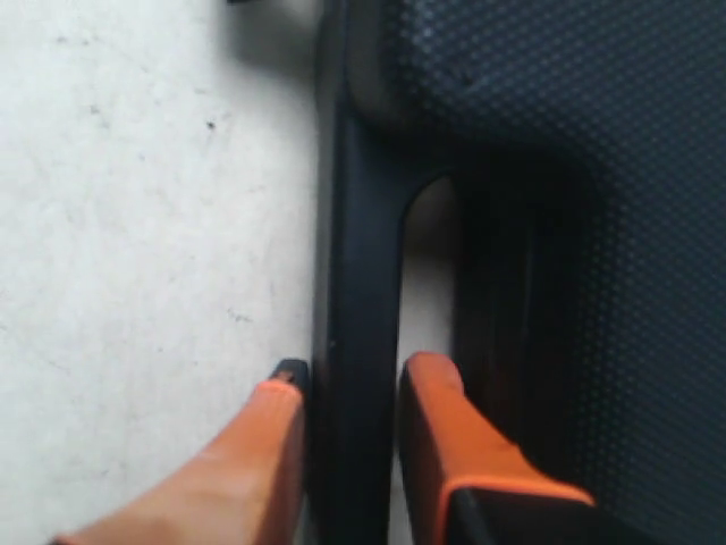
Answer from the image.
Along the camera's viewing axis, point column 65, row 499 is 12.1 cm out.
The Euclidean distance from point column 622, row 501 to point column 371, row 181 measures 7.1 cm.
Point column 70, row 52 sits 11.3 cm from the camera.
